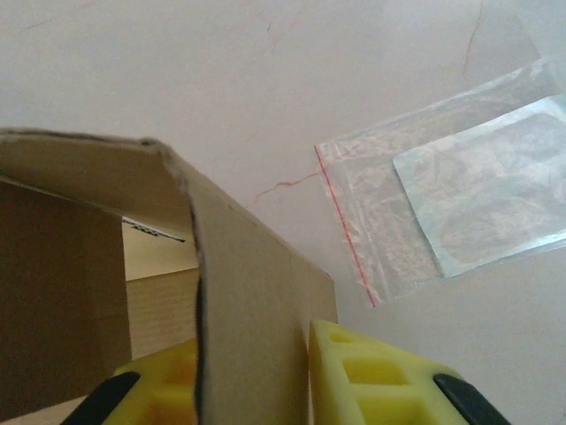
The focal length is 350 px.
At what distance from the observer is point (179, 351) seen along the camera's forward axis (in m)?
0.073

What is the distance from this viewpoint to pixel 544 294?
0.156m

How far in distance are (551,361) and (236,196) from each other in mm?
169

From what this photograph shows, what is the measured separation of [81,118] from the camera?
0.241 m

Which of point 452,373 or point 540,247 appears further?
point 540,247

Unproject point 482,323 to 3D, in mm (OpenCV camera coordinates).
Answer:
(93, 51, 159)

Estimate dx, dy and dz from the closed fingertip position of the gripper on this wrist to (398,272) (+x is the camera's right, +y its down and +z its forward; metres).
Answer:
(0.057, -0.004, 0.078)

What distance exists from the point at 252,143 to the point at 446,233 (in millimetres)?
116

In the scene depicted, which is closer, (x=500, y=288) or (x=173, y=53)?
(x=500, y=288)

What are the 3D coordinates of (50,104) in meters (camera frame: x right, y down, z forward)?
(-0.168, -0.079, 0.251)

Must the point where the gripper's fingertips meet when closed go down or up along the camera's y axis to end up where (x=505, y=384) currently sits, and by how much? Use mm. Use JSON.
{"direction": "down", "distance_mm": 43}

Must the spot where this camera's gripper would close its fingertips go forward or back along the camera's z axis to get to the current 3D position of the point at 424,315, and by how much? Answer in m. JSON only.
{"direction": "forward", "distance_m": 0.071}

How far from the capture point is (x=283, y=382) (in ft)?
0.242

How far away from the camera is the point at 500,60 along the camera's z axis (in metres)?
0.183

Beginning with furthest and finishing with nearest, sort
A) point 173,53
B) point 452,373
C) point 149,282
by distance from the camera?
point 173,53 → point 149,282 → point 452,373

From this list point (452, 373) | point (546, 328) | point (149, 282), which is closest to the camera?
point (452, 373)

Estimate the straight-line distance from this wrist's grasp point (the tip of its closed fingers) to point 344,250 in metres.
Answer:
0.093

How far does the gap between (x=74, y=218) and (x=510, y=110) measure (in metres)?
0.200

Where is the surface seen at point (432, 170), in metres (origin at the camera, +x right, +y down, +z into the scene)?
(0.077, -0.021, 0.176)

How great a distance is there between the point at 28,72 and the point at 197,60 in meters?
0.143

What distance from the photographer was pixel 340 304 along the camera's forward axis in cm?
17.5

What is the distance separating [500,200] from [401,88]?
79 millimetres

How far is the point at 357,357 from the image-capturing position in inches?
2.82

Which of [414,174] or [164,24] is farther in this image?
[164,24]

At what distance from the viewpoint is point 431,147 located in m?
0.180

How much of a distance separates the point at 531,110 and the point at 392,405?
0.173 m

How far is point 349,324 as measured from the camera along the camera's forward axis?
0.566 ft
